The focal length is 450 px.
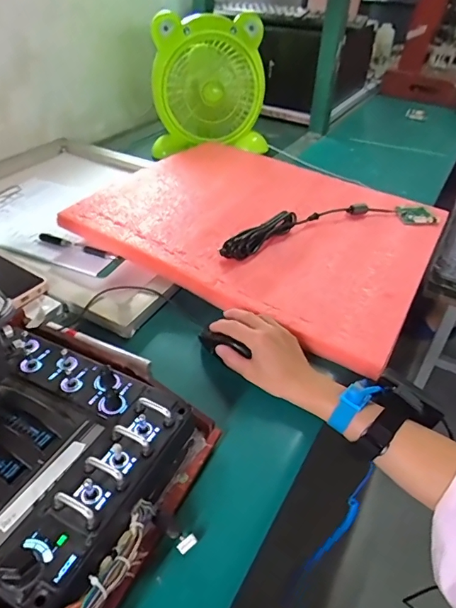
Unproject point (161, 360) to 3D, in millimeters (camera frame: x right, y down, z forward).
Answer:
(-79, 66, 526)

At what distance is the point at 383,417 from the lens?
17.75 inches

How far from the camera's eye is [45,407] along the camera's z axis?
37.8 centimetres

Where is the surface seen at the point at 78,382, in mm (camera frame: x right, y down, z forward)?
(-136, 71, 407)

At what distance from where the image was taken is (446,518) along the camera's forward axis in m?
0.358

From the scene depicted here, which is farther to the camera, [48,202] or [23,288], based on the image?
[48,202]

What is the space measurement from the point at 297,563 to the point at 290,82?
1.107 m

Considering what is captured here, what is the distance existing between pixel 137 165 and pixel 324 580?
2.567ft

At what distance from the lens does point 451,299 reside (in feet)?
3.493

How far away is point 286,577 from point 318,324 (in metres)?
0.369

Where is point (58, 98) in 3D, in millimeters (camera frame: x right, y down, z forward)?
(-363, -440, 955)

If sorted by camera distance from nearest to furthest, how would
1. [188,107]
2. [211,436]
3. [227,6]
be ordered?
[211,436], [188,107], [227,6]

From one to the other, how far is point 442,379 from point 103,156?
1152 millimetres

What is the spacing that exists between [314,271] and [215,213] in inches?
7.32

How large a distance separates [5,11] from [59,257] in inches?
19.66

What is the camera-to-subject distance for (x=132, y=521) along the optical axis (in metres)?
0.329

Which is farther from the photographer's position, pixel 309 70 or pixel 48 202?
pixel 309 70

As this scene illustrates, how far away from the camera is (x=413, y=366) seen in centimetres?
176.2

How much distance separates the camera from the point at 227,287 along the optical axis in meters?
0.582

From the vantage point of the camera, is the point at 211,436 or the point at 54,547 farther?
the point at 211,436

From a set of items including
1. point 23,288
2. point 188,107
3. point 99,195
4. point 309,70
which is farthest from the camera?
point 309,70

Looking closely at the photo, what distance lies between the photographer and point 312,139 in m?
1.104

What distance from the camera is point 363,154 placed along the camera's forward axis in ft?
3.759
